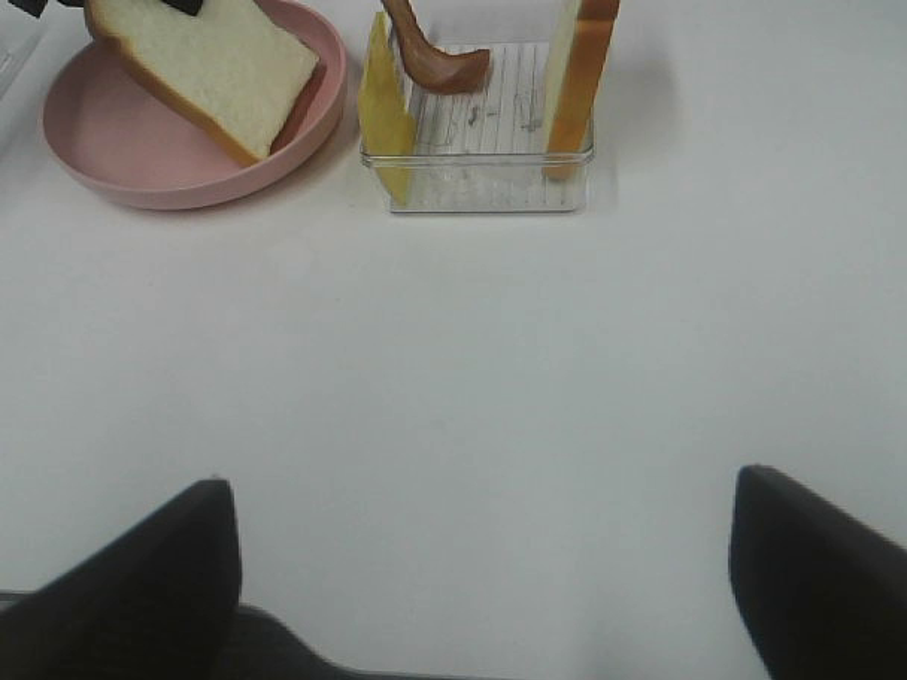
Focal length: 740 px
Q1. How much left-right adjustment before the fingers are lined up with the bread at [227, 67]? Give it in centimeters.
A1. left by 14.9 cm

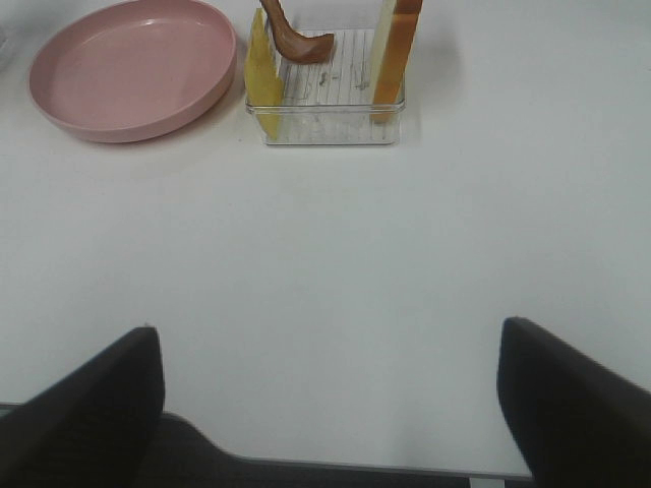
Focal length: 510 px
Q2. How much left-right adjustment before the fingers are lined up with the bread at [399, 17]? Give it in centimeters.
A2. right by 6.0 cm

